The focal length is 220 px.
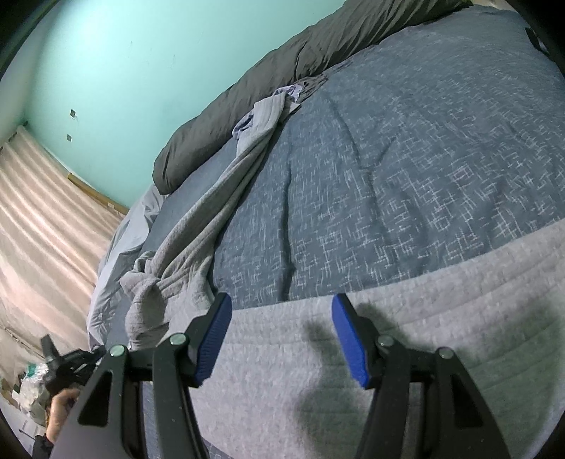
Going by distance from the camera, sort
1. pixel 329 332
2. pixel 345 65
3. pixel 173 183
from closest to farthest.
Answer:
pixel 329 332
pixel 345 65
pixel 173 183

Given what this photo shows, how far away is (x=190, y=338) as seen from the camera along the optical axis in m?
0.078

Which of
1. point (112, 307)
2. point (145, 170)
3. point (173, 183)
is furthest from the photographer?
point (145, 170)

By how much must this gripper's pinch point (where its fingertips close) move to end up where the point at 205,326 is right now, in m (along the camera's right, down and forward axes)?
(-0.035, 0.001, -0.041)

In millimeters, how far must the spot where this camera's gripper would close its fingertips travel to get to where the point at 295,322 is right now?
35

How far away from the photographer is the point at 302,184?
273 millimetres

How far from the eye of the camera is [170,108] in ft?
3.277

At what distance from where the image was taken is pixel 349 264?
0.168 m

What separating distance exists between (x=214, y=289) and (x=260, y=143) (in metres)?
0.292

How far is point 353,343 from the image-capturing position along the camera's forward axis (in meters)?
0.082

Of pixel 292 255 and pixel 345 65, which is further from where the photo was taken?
pixel 345 65

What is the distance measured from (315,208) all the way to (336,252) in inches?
2.68

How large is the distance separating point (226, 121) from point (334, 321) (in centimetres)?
86.0

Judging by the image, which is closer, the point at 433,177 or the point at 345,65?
the point at 433,177

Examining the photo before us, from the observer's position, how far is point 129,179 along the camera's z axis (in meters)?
1.422

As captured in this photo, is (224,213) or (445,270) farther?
(224,213)

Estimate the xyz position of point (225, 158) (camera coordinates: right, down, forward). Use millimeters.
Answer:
(-188, -281, 673)

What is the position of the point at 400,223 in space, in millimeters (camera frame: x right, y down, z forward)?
(93, -14, 153)

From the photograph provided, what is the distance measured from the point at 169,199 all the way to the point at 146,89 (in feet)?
2.406

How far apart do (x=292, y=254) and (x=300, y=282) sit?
0.037 m

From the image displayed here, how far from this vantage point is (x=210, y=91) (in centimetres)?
93.2

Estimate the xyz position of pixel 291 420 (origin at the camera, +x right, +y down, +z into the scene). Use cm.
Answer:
(0.6, 11.8, 10.9)

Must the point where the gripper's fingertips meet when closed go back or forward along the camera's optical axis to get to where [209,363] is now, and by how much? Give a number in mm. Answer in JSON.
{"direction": "back", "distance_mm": 52}

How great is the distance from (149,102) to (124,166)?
0.625 m

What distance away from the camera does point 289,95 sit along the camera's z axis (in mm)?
538

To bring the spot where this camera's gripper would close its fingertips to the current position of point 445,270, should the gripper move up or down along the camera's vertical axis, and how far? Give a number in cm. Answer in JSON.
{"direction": "up", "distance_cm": 2.0}

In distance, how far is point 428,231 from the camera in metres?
0.134
